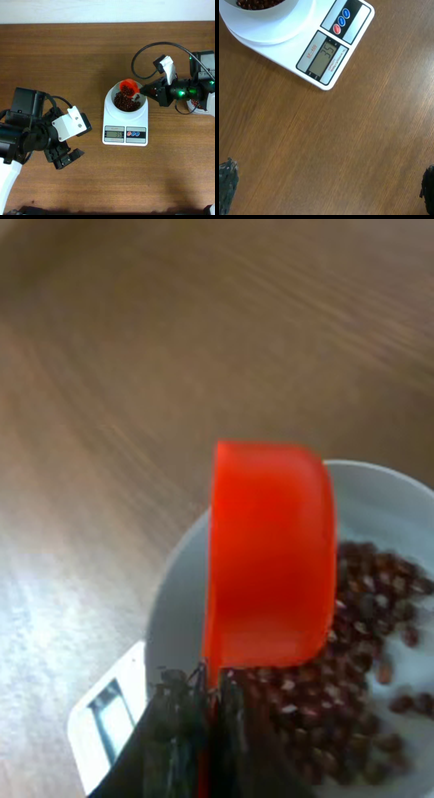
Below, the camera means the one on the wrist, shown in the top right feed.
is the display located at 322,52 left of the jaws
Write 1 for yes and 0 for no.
1

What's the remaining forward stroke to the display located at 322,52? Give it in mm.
The display located at 322,52 is 232 mm ahead.

